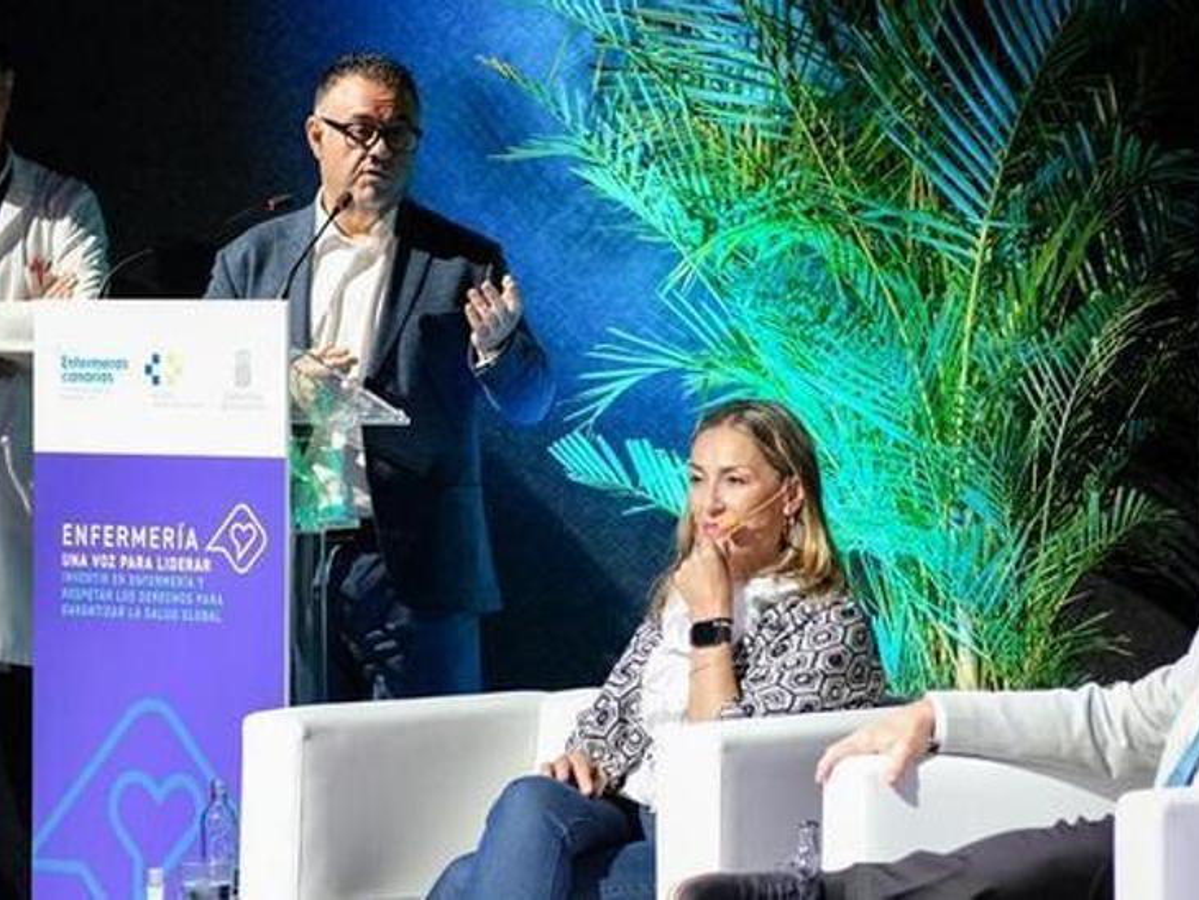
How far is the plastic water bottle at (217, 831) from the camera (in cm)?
998.7
